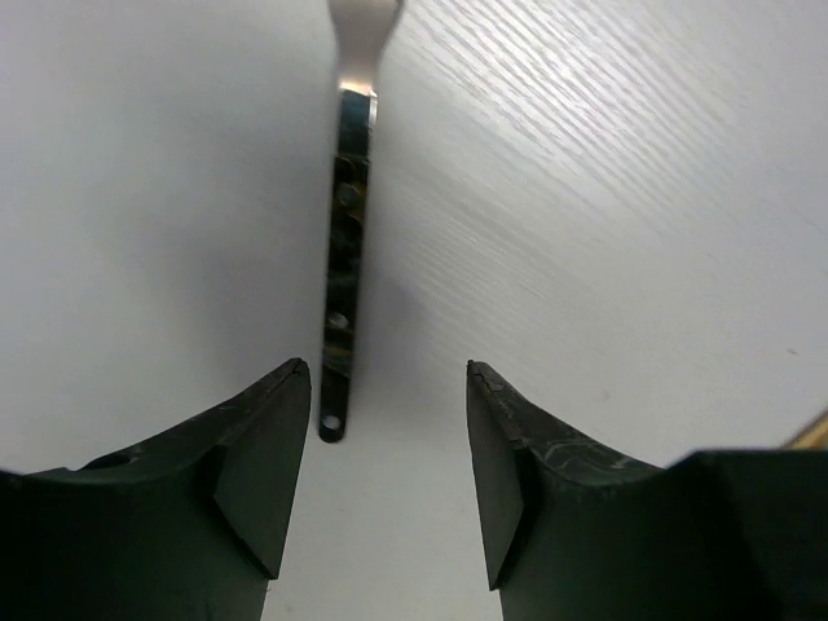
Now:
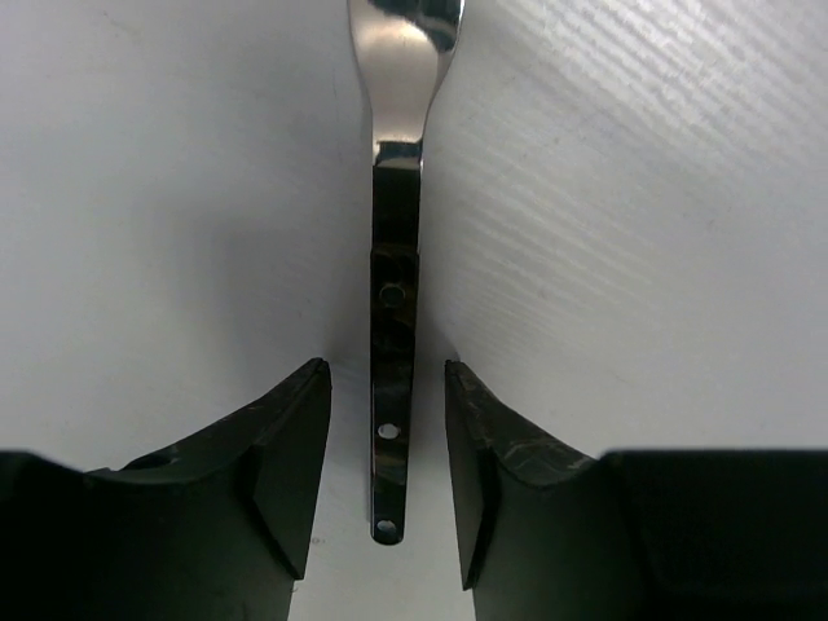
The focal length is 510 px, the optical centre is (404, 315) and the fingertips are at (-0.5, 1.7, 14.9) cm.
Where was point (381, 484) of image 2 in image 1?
[330, 376]
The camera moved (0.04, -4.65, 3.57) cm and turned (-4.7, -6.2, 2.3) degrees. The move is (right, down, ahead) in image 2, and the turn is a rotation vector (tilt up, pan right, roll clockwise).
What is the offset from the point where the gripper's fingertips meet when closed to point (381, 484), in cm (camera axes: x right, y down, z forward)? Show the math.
Match in image 1: (330, 376)
Lens distortion: small
Without the rotation = (330, 376) rotated by (4.7, 6.2, -2.3) degrees = (388, 335)
Shift in y = 335 − 484 = -149 px
Pixels from centre = 335 − 315 = 20 px
Depth = (focal length × move down − pixels from centre × move ahead) / shift = (510 × (-4.65) − 20 × 3.57) / (-149) = (-2371.5 − 71.4) / (-149) = -2442.9 / (-149) = 16.4 cm
Right of the camera = (x − centre x) × depth / focal length = (381 − 404) × 16.4 / 510 = -0.7 cm
Down from the camera = (y − centre y) × depth / focal length = (484 − 315) × 16.4 / 510 = 5.4 cm
From the fingertips = (right, down, depth) − fingertips = (-0.7, 5.4, 16.4) − (-0.5, 1.7, 14.9) = (-0.2, 3.7, 1.5) cm
Between the fingers? no
